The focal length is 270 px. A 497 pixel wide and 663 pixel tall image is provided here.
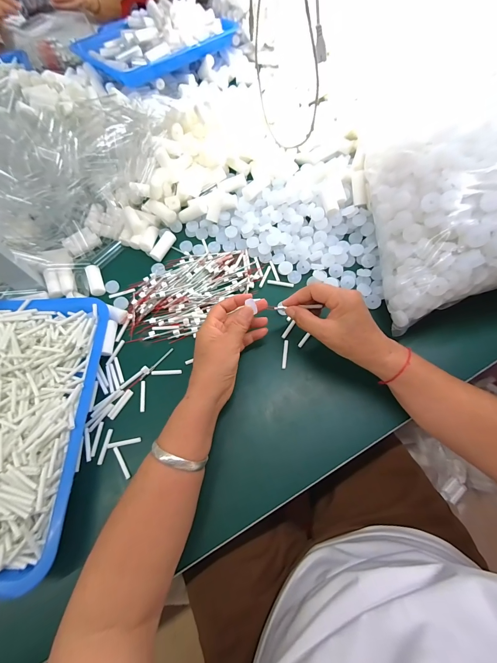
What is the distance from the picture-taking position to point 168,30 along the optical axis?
57.2 cm

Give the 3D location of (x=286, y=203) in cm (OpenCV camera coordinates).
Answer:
(6.4, -21.3, 45.9)

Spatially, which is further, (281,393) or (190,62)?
(190,62)

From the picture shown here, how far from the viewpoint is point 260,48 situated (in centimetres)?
64.6

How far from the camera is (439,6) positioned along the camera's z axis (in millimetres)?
756

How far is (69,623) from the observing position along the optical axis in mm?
217

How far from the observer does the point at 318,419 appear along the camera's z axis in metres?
0.344

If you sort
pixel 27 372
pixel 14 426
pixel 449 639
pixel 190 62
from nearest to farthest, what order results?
pixel 449 639 < pixel 14 426 < pixel 27 372 < pixel 190 62

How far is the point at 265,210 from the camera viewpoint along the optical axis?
458mm

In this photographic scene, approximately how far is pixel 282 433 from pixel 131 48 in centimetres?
82.9

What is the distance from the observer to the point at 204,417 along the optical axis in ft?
0.944

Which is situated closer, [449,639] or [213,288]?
[449,639]

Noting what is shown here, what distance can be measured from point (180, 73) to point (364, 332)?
0.729 meters

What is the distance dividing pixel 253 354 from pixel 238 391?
0.054 m

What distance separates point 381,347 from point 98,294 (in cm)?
40.2

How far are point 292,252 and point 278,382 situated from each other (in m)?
0.204

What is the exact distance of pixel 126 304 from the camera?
417 millimetres

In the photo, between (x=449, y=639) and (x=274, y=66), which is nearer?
(x=449, y=639)

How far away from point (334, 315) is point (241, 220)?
251 mm

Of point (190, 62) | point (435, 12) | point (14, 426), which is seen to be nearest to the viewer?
point (14, 426)

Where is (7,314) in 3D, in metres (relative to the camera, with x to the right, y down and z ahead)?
(-0.332, -0.023, 0.379)

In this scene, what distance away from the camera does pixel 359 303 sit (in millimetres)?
300

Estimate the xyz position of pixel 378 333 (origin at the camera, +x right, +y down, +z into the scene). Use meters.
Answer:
(0.143, 0.003, 0.302)
